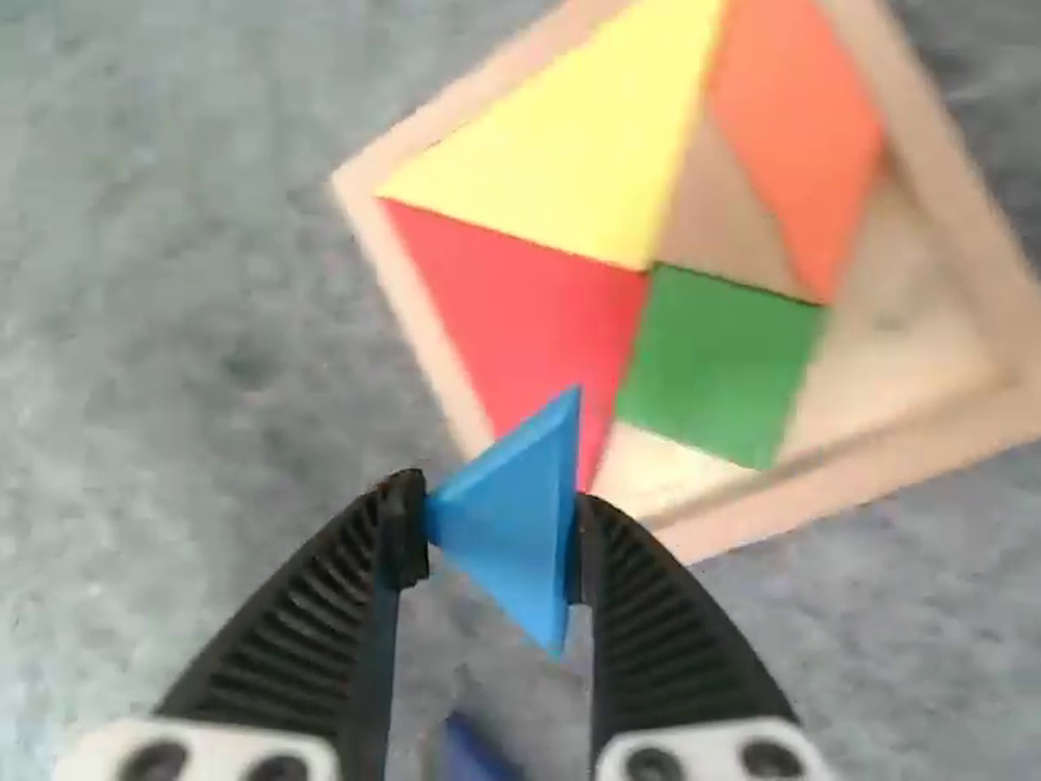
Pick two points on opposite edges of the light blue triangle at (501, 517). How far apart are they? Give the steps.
Real size: about 2.5 cm
Opposite edges: (426, 515), (574, 520)
Size in pixels = sqrt((574 - 426)^2 + (520 - 515)^2) = 148 px
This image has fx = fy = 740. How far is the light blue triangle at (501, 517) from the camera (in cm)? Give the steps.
Depth = focal length * real size / size in pixels = 740 * 2.5 / 148 = 12.5 cm
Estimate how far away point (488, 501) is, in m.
0.120
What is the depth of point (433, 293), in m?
0.207
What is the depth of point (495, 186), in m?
0.193
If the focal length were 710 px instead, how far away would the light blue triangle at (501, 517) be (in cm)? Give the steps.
Depth = focal length * real size / size in pixels = 710 * 2.5 / 148 = 12.0 cm
